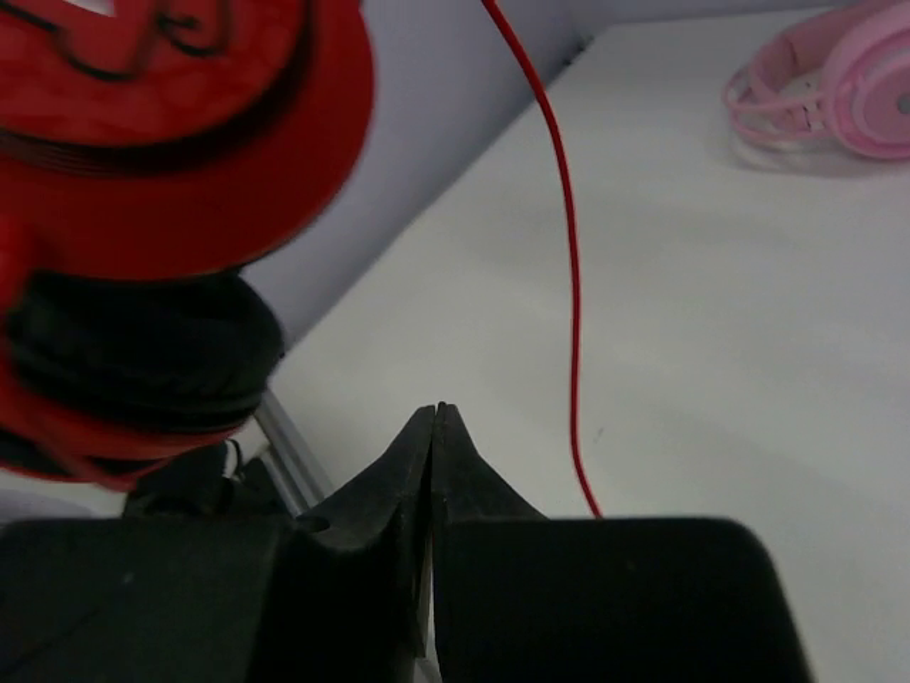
### An arrow drawn on the photo from the pink headphones to the ear cup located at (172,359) points which way horizontally, left or right?
left

### With one ping from a sonar on the camera, would it pick up the echo off the pink headphones after the one off the ear cup?
yes

### A gripper starting at the camera moves straight at a fixed speed. Which of the ear cup or the pink headphones takes less time to reach?
the ear cup

### Turn this picture upside down. Is the pink headphones then on the left or right of the ear cup?
left

### Once the picture is rotated 180 degrees, which would have the larger top-origin y pixel value, the pink headphones or the ear cup?
the pink headphones

